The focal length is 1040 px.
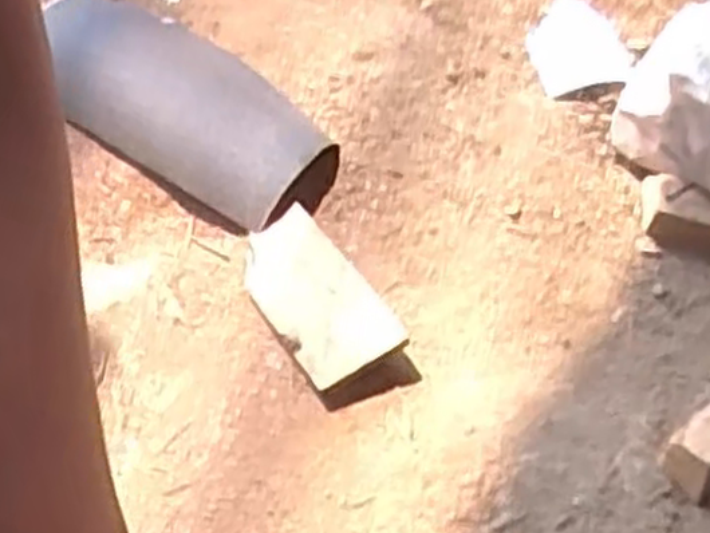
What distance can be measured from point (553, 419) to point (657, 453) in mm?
62

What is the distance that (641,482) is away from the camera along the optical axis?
61.9 cm

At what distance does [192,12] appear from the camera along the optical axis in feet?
2.54

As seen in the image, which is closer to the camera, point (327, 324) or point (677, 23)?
point (327, 324)

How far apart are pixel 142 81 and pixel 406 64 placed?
0.648ft

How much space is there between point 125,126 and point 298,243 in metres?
0.15

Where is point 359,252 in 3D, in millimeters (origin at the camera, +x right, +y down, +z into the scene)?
(3, -10, 686)

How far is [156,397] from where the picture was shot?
2.053 ft

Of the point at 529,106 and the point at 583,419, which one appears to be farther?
the point at 529,106

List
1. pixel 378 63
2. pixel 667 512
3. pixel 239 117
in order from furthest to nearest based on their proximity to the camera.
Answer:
pixel 378 63 → pixel 239 117 → pixel 667 512

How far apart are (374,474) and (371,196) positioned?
0.629 feet

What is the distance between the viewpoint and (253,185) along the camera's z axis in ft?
2.22

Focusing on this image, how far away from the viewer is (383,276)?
0.68 metres

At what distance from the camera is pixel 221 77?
2.447ft

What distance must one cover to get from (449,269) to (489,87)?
163mm

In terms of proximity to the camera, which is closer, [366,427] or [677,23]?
[366,427]

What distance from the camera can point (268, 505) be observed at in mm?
594

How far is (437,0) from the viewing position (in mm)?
817

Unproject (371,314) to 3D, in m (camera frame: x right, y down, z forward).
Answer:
(0.010, 0.028, 0.639)

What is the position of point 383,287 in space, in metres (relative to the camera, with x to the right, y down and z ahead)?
(0.018, 0.013, 0.673)

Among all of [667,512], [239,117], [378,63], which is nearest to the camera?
[667,512]

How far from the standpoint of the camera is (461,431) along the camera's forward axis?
2.056ft

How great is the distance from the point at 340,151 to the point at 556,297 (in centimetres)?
17.5
